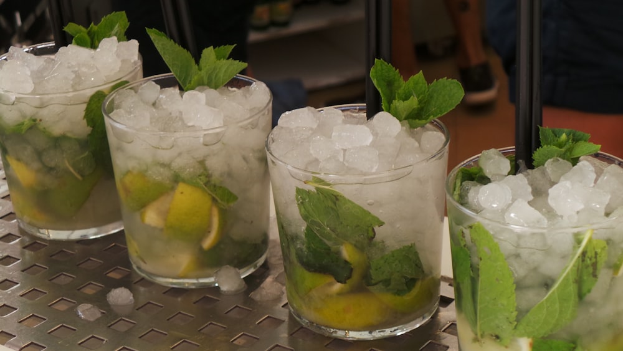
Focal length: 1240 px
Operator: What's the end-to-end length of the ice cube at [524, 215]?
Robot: Somewhere around 0.7 inches.
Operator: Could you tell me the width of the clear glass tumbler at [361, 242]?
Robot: About 3.1 inches, judging by the image.
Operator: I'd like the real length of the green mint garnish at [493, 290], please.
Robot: I'd say 2.1 inches.
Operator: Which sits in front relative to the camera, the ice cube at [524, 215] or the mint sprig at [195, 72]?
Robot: It's the ice cube.
